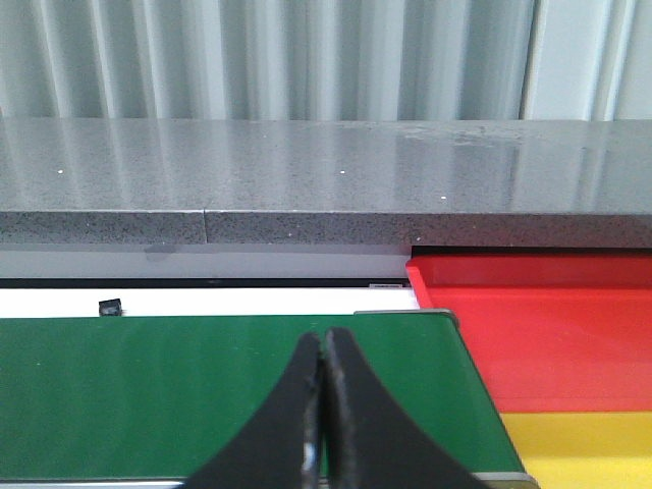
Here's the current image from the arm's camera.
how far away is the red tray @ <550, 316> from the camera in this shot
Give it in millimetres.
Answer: about 504 millimetres
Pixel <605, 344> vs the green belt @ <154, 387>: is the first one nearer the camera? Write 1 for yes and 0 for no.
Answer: 0
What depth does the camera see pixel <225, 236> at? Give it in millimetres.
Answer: about 533 millimetres
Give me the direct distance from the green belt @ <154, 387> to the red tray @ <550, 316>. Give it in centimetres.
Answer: about 38 centimetres
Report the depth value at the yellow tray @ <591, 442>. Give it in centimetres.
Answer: about 34 centimetres
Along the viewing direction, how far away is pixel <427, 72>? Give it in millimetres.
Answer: about 1052 millimetres
